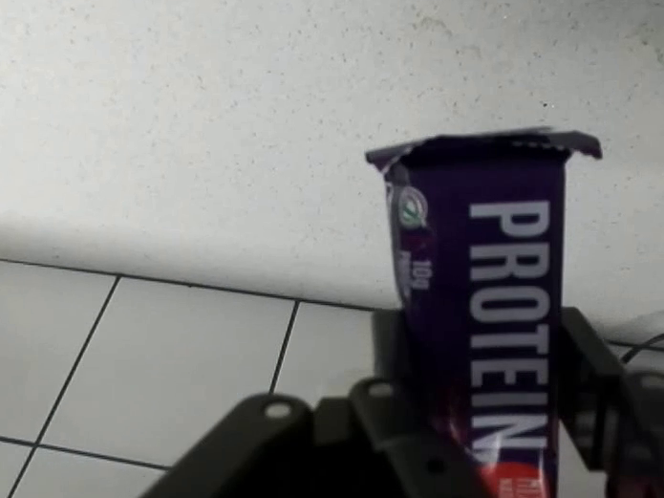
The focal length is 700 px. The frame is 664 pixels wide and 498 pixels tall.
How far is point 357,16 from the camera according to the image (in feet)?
1.532

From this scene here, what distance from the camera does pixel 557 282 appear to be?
0.145 metres

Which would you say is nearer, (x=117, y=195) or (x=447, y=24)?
(x=447, y=24)

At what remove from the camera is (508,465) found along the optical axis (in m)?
0.155

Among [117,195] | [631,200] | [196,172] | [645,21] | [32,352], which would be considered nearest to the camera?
[645,21]

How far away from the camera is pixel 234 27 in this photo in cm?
49.5

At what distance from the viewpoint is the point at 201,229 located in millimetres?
684

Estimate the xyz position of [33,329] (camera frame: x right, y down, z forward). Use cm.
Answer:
(-31.1, 8.4, 73.5)

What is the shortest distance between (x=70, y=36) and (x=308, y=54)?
18.3 cm

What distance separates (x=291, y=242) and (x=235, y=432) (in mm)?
557

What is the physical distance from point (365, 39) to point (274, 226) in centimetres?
22.7

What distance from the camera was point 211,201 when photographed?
25.49 inches

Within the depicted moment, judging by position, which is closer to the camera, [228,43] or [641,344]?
[228,43]

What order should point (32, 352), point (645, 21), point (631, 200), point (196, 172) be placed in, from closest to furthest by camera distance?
point (645, 21) → point (631, 200) → point (196, 172) → point (32, 352)

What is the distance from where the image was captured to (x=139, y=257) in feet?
2.435

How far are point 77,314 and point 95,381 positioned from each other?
3.55 inches

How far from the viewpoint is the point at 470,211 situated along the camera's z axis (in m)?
0.141

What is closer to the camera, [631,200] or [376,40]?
[376,40]

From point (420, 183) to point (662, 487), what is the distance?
0.072m

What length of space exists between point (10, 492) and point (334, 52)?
47.4 cm

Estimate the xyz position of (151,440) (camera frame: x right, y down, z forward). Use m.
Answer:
(-0.167, 0.178, 0.645)

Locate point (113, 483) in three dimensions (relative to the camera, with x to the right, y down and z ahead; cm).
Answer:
(-19.5, 20.9, 61.9)

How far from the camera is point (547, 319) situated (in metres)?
0.147
